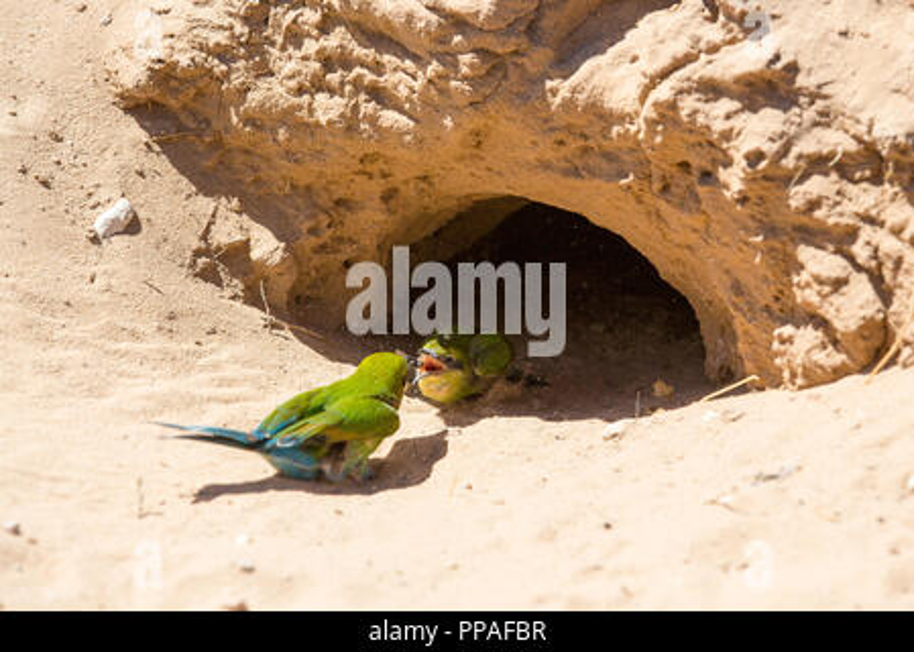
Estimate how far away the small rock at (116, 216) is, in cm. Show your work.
Edge pixels: (95, 236), (133, 206)
Physical size: about 22.2 cm
Size in the image = sqrt((133 - 95)^2 + (236 - 206)^2) = 48 px
Focal length: about 1020 px
Distance from the camera = focal length * physical size / size in the image = 1020 * 22.2 / 48 = 471.8 cm
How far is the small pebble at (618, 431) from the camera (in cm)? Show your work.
Edge pixels: (602, 439), (634, 421)
Physical size: about 13.7 cm
Size in the image = sqrt((634 - 602)^2 + (439 - 421)^2) = 37 px
Distance from the camera = focal length * physical size / size in the image = 1020 * 13.7 / 37 = 377.7 cm
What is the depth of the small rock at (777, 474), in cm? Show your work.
Edge pixels: (753, 479), (800, 468)
Physical size: about 13.8 cm
Size in the image = sqrt((800 - 753)^2 + (479 - 468)^2) = 48 px
Distance from the camera = focal length * physical size / size in the image = 1020 * 13.8 / 48 = 293.2 cm
